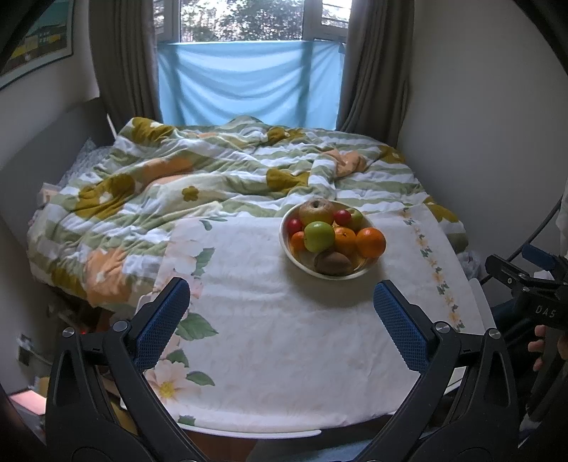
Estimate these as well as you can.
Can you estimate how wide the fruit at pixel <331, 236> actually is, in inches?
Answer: 2.1 in
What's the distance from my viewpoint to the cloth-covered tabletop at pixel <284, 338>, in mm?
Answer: 294 mm
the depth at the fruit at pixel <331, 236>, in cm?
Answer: 35.5 cm
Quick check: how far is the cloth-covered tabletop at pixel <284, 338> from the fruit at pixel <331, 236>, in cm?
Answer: 18.0 cm
